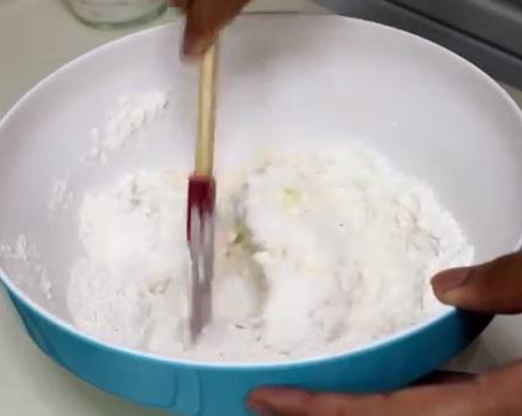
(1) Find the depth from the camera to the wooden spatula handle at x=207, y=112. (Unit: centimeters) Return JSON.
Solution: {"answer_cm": 79.9}
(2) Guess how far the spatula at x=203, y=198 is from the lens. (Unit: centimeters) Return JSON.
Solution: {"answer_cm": 80.6}
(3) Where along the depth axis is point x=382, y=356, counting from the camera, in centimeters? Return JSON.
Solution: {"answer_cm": 71.1}
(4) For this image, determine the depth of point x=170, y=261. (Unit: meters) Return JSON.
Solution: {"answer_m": 0.856}
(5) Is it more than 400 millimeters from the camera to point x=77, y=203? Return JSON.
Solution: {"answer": true}
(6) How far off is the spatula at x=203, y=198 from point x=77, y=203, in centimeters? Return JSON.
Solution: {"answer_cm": 9.8}
